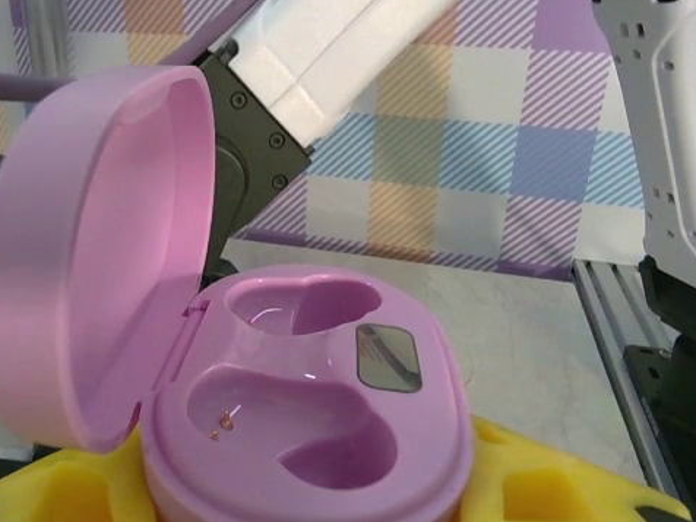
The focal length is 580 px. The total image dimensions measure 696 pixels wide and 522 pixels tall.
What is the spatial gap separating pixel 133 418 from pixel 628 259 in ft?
2.514

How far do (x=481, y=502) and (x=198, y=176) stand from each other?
0.210ft

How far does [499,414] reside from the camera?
1.498 feet

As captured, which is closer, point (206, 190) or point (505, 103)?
point (206, 190)

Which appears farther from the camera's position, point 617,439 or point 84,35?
point 84,35

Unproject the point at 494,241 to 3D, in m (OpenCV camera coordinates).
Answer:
(0.190, -0.025, 0.763)

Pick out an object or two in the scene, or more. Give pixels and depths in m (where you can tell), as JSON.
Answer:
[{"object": "lid", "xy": [85, 265]}, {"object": "purple case", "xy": [329, 511], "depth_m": 0.054}]

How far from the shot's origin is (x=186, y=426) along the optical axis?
62mm

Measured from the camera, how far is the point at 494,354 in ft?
1.754

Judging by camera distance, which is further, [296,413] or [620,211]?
[620,211]

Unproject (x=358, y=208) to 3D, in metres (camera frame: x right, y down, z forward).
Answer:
(0.014, -0.072, 0.784)

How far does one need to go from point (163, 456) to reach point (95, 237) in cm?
2.7

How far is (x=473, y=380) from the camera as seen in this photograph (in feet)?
1.619

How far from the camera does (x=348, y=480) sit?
6.9 cm

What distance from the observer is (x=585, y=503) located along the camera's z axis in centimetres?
6.4

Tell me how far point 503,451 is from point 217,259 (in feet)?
0.552

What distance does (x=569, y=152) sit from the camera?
70.3 cm

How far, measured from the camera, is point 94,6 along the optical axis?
0.748m
